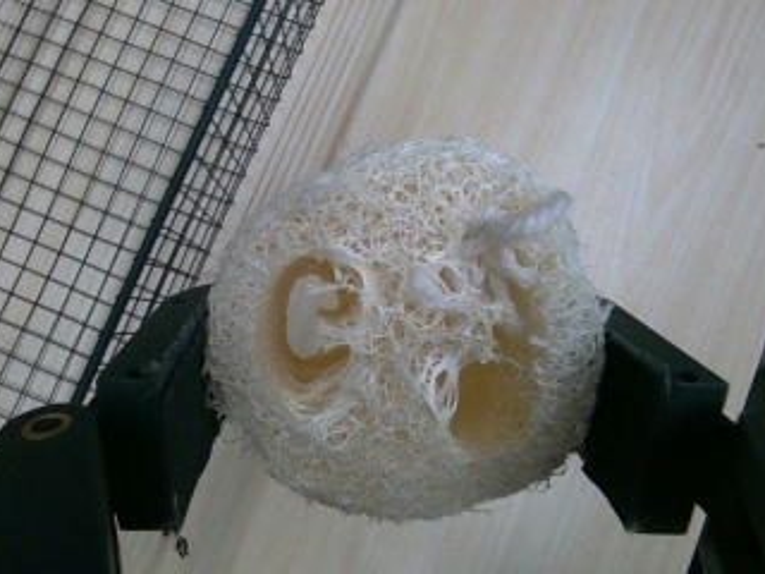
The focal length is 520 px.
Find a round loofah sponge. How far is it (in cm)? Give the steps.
Position in the image: (405, 359)
Opposite edges: (215, 388), (587, 280)
Span in pixels = √((587 - 215)² + (388 - 280)²) = 387 px
Real span ≈ 5.0 cm
Depth = focal length × real span / span in pixels = 520 × 5.0 / 387 = 6.7 cm
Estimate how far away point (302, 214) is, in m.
0.064
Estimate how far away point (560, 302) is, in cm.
6.2
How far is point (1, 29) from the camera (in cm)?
24.8
